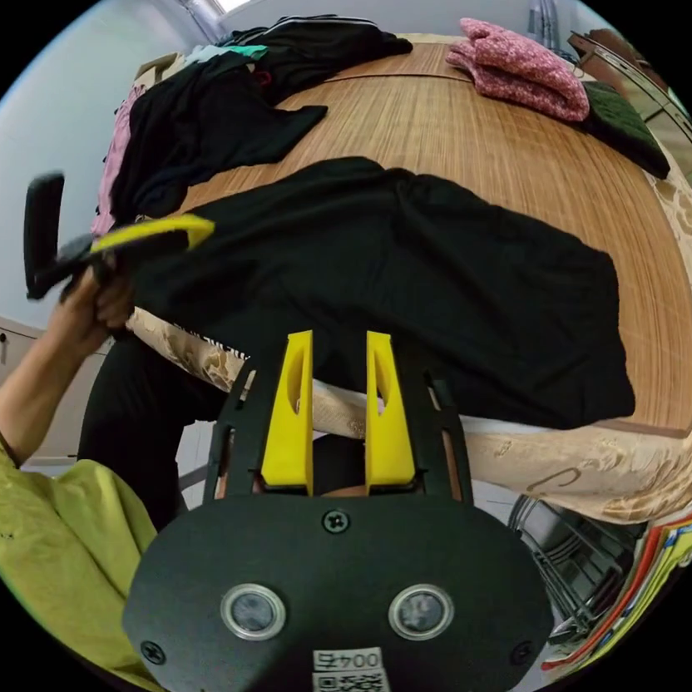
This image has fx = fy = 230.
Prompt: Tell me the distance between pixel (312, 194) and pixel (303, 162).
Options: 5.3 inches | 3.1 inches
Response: 5.3 inches

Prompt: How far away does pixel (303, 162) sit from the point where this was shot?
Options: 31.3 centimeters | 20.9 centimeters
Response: 31.3 centimeters

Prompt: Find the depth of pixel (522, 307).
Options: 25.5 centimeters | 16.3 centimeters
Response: 16.3 centimeters

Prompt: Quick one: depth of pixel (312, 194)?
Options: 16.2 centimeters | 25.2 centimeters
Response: 25.2 centimeters

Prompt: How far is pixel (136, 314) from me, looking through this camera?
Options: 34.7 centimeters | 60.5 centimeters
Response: 34.7 centimeters

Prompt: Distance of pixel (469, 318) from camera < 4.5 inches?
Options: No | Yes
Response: No

